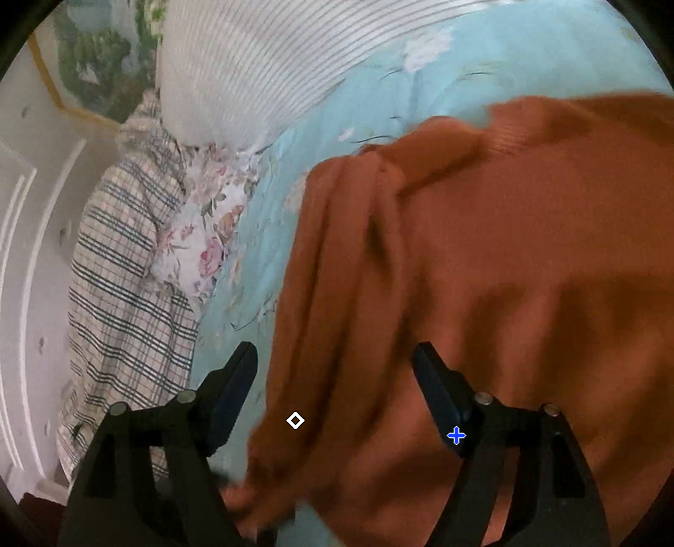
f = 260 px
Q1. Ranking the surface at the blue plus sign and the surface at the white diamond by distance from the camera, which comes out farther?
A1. The surface at the white diamond.

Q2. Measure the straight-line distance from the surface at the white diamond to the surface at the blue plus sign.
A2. Approx. 4.2 inches.

